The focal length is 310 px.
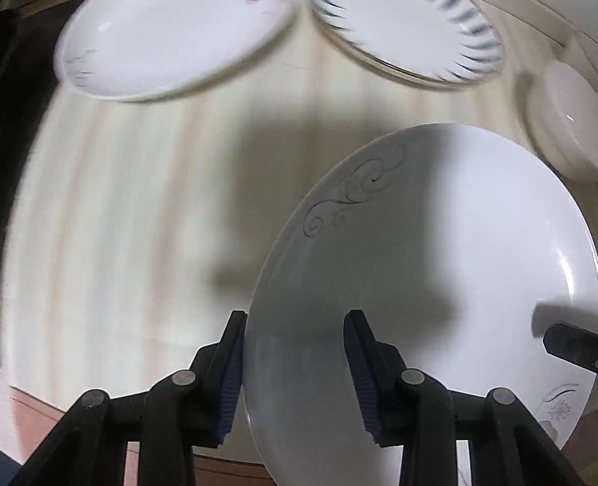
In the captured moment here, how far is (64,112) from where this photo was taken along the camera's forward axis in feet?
0.751

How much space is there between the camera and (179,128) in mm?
236

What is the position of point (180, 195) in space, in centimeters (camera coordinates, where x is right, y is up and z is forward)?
(-9.1, 3.7, 22.7)

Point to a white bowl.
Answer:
(572, 121)

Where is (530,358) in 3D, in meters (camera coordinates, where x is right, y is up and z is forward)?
(0.145, -0.073, 0.145)

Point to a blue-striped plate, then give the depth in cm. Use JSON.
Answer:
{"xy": [400, 30], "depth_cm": 27.5}

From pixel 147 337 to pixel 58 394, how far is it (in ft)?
0.386

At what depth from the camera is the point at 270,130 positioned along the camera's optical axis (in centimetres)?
24.1

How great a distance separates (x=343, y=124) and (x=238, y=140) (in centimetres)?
8.8

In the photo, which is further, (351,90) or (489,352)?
(351,90)

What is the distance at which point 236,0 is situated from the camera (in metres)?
0.267

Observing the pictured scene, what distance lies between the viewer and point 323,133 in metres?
0.244

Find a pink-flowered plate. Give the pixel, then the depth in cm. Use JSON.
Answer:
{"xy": [172, 30], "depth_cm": 25.5}

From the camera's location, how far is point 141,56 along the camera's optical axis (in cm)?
24.7

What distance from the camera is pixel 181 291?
0.707ft

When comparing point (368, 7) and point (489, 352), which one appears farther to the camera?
point (368, 7)

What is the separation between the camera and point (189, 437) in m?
0.061

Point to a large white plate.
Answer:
(435,258)

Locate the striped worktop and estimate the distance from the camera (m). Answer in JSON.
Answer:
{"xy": [131, 217], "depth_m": 0.221}

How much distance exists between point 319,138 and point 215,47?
144mm

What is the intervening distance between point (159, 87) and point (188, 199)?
0.104 metres
